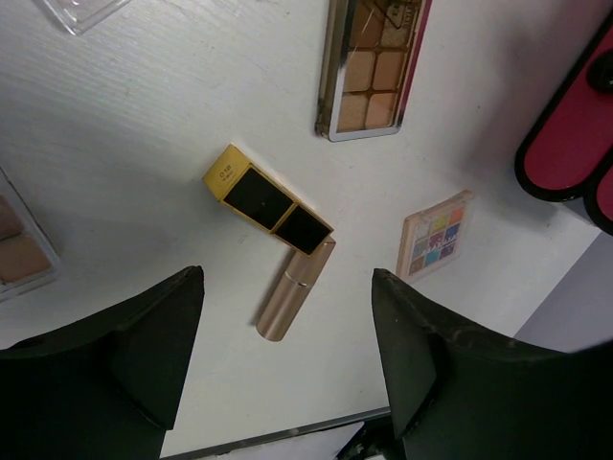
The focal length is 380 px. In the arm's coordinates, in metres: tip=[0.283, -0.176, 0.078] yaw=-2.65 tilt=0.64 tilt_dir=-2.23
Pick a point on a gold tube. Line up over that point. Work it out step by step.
Gold tube: at (303, 270)
Spot straight below the gripper: (220, 204)
Offset right in the image ≈ 0.041 m
Offset up in the image ≈ -0.054 m
Image right, in the arm's axes = (cos(yaw), sin(yaw)) = (cos(-2.65), sin(-2.65)) = (-0.882, -0.472)
Image up, in the arm's axes = (-sin(yaw), cos(yaw)) = (0.472, -0.882)
Move = offset right * image right + offset up * image up = 0.041 * (-0.882, -0.472) + (-0.054) * (0.472, -0.882) = (-0.062, 0.028) m
New position = tip + move = (0.283, -0.176) + (-0.062, 0.028) = (0.221, -0.148) m
Length of the move = sqrt((-0.062)^2 + 0.028^2) = 0.068 m
Already lined up (within 0.02 m)? 0.068 >= 0.02, so no
